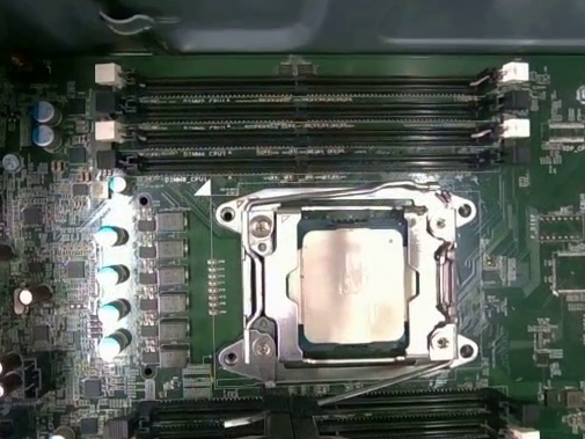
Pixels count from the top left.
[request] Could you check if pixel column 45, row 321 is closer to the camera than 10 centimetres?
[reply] No.
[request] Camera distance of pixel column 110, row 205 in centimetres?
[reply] 17.6 centimetres.
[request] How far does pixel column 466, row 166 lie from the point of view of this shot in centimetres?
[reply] 18.9 centimetres.
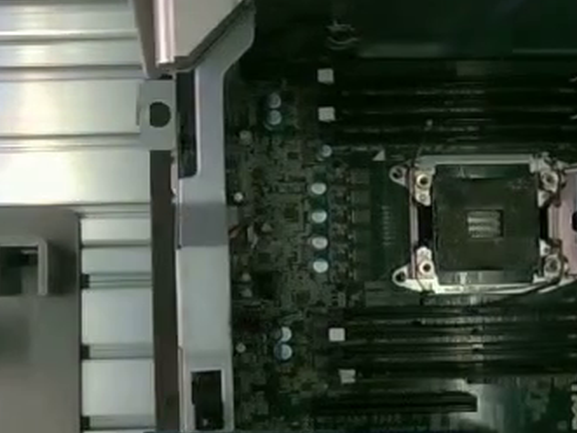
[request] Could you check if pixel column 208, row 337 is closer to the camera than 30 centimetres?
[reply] Yes.
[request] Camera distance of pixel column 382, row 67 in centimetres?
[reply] 39.1 centimetres.
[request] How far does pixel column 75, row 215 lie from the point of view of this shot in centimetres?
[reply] 37.5 centimetres.
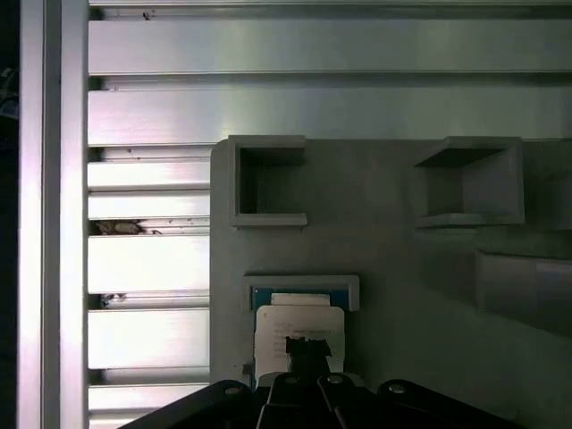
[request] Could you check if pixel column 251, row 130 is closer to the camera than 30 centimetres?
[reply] Yes.
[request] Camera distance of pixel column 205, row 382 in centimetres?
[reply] 18.8 centimetres.
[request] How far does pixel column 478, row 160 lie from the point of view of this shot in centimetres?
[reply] 17.1 centimetres.
